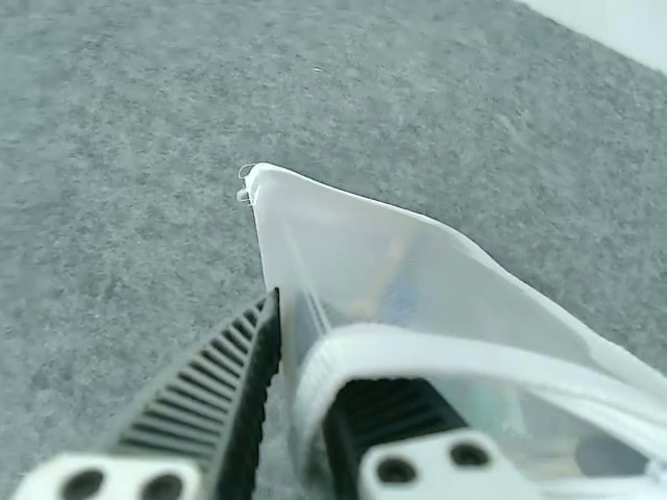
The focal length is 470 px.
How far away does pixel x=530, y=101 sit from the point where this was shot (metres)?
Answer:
0.349
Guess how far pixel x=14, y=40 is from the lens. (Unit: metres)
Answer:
0.291
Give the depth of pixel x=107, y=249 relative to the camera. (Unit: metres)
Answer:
0.264
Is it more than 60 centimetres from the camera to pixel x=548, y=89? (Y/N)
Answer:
N
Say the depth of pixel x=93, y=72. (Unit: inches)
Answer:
11.5
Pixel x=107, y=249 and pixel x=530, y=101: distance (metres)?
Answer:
0.306
